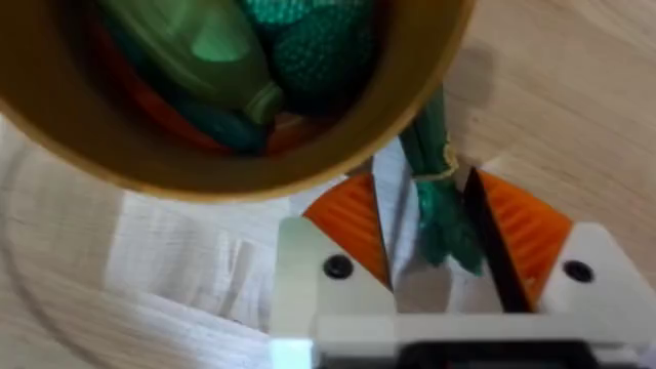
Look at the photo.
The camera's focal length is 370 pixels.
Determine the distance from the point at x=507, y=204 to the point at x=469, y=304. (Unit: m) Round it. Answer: around 0.09 metres
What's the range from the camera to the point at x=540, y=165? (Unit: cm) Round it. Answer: around 20 centimetres
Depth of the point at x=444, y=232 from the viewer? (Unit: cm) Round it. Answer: around 18 centimetres
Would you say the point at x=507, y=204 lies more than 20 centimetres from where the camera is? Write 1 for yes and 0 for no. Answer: 0
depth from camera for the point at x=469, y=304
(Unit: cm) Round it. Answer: around 21 centimetres
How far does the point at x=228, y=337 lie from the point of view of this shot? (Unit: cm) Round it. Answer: around 20 centimetres
